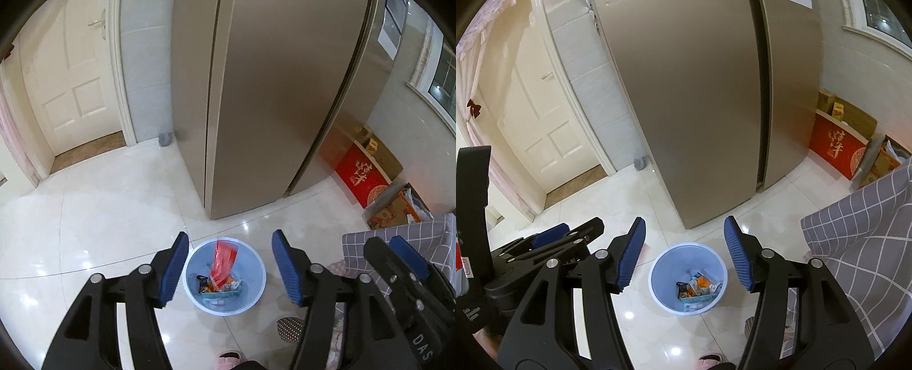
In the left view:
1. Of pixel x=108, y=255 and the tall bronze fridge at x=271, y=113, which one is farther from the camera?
pixel x=108, y=255
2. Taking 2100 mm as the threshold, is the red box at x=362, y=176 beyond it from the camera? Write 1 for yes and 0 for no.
0
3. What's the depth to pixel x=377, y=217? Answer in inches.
roughly 33.1 in
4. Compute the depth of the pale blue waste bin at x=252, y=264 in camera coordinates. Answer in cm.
roughly 53.6 cm
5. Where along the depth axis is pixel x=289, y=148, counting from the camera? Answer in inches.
roughly 23.0 in
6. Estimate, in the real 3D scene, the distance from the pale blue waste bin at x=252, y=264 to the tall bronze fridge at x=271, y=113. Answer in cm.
roughly 46.2 cm
